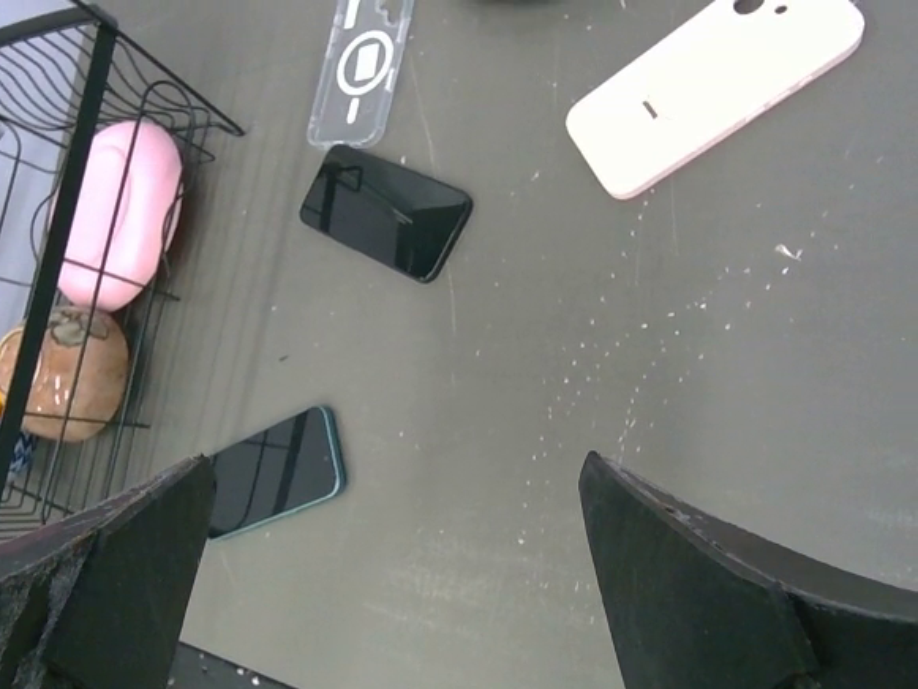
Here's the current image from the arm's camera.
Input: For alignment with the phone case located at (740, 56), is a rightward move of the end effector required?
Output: Yep
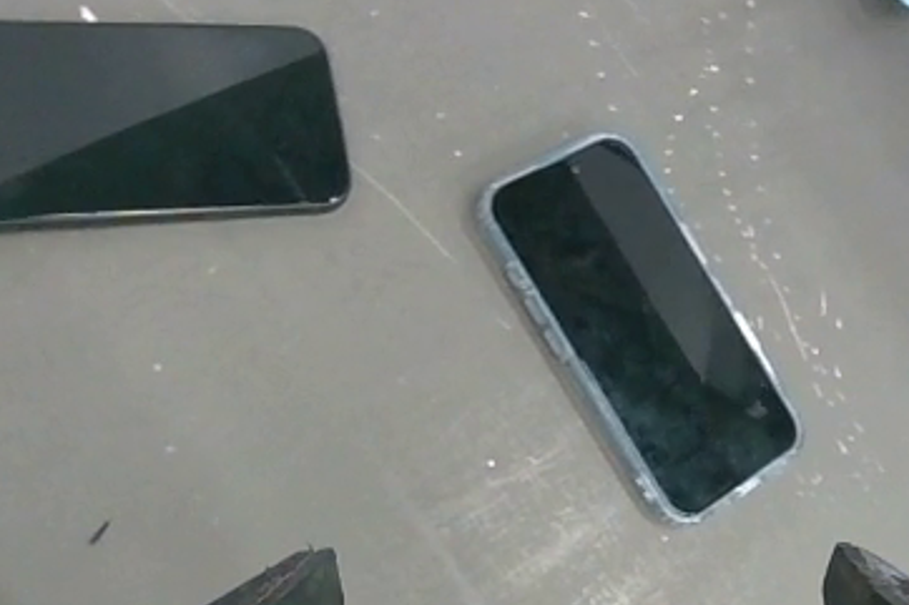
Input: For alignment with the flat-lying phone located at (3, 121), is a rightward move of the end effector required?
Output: Nope
